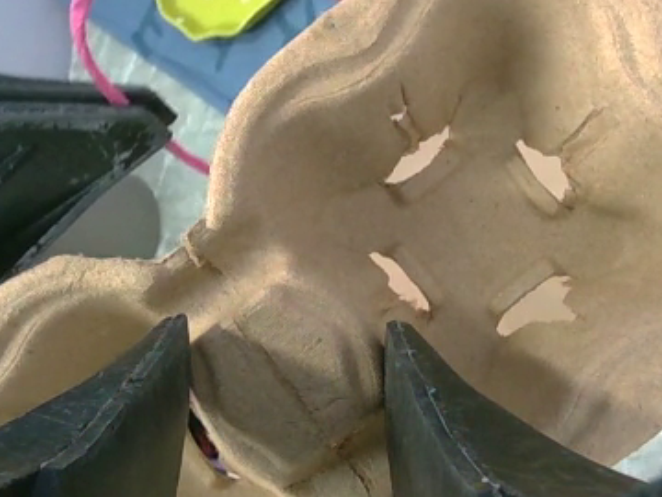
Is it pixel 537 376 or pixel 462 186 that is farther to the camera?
pixel 462 186

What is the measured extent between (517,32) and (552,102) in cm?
1.8

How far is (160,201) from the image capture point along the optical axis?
0.69 meters

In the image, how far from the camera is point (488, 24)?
155mm

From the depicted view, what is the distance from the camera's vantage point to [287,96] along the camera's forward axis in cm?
14.3

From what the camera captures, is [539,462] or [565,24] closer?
[539,462]

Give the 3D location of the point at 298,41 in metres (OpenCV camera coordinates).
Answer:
(-0.006, -0.041, 0.142)

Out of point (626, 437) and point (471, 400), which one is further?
point (626, 437)

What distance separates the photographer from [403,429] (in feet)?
0.38

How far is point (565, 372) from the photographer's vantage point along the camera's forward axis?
0.15m

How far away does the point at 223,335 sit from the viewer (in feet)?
0.47

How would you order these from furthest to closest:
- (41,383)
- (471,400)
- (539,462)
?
(41,383) > (471,400) > (539,462)

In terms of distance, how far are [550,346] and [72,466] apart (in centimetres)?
11.2

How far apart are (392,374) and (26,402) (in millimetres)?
82

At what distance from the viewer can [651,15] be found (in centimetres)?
13.9

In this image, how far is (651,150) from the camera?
14.7 centimetres

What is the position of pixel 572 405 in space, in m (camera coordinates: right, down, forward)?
(0.047, 0.031, 0.143)

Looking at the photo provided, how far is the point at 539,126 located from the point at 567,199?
18 mm

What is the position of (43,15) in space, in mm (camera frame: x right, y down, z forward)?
(-319, -257, 788)

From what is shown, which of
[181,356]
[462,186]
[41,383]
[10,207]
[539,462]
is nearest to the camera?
[539,462]

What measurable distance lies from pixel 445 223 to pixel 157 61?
1.888ft

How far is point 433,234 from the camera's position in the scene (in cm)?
17.5

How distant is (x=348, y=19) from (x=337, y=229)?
0.152ft
